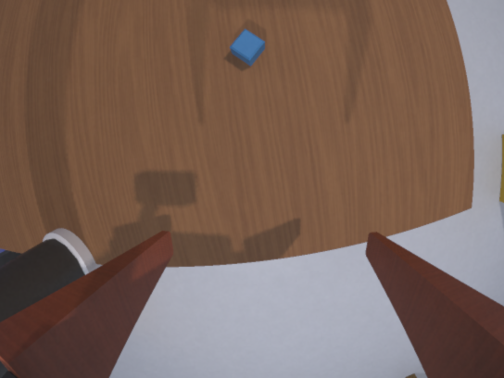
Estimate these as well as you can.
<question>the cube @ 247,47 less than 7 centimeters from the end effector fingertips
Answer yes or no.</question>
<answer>No</answer>
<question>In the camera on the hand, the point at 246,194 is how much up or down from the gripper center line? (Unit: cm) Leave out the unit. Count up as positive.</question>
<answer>0.6</answer>
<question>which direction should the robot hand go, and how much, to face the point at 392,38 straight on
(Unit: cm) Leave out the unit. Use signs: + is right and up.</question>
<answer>[11.4, 14.9]</answer>
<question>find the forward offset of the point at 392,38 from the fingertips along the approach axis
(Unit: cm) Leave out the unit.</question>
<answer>8.4</answer>
